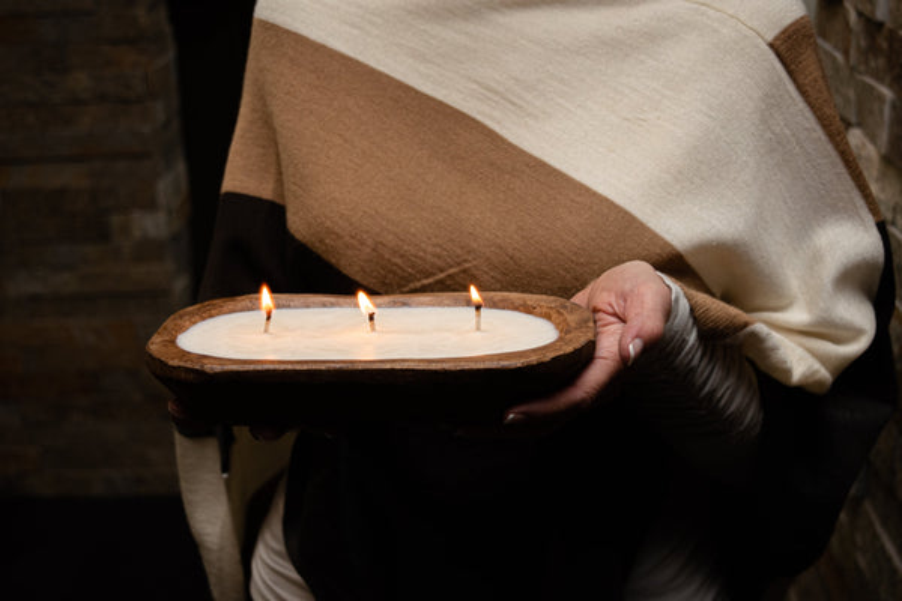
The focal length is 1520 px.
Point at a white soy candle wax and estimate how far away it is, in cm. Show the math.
Position in the image: (366, 340)
Endpoints: (176, 340), (555, 331)
Span in pixels = sqrt((555 - 176)^2 + (340 - 331)^2) = 379 px
True span ≈ 22.4 cm
Depth = focal length * true span / span in pixels = 1520 * 22.4 / 379 = 89.8 cm
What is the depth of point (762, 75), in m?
1.060
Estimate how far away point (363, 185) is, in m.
1.128
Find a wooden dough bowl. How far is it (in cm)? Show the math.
Position in the image: (369, 377)
Endpoints: (158, 377), (591, 356)
Span in pixels = sqrt((591 - 158)^2 + (377 - 356)^2) = 434 px
True span ≈ 24.0 cm
Depth = focal length * true span / span in pixels = 1520 * 24.0 / 434 = 84.1 cm
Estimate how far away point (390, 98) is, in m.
1.150
